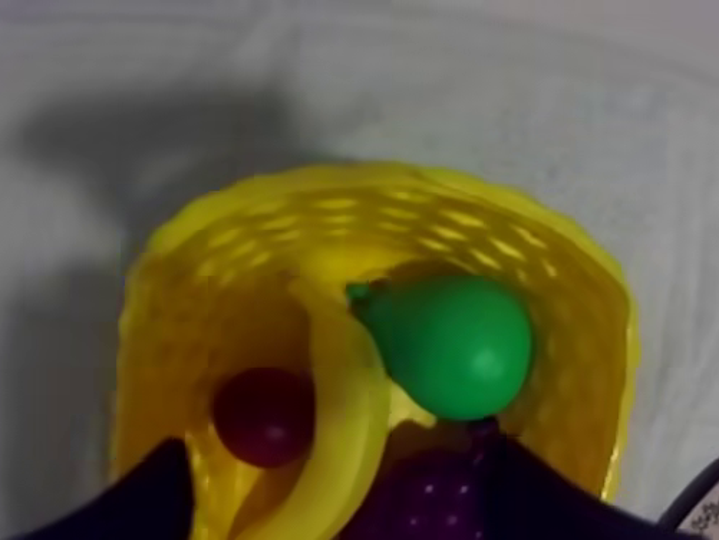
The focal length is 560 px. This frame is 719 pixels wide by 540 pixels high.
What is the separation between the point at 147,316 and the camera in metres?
0.195

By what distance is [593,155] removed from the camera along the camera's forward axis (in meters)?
0.315

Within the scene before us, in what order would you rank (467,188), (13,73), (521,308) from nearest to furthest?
1. (467,188)
2. (521,308)
3. (13,73)

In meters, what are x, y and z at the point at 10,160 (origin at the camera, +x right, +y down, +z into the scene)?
(-0.216, -0.070, 0.291)

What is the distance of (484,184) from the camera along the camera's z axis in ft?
0.657

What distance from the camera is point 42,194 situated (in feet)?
0.959

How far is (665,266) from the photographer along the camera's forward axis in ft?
1.031

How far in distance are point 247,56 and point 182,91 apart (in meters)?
0.043

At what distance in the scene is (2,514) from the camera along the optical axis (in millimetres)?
280

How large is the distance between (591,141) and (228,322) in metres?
0.238

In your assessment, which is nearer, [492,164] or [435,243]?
[435,243]

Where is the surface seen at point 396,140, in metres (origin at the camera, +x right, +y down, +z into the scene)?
(0.021, -0.072, 0.304)

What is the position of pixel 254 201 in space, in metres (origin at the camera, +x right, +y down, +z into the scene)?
(-0.038, -0.025, 0.198)

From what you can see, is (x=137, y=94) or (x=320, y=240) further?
(x=137, y=94)

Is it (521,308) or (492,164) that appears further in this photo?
(492,164)

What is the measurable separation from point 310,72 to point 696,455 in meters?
0.347

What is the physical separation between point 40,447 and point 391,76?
0.306 metres

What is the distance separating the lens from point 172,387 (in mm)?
221

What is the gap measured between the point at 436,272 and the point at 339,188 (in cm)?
7.8

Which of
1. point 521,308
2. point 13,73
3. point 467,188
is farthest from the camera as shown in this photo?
point 13,73

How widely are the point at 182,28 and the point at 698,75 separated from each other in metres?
0.336

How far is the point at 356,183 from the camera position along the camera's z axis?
0.649 feet

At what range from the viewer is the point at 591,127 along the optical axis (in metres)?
0.316
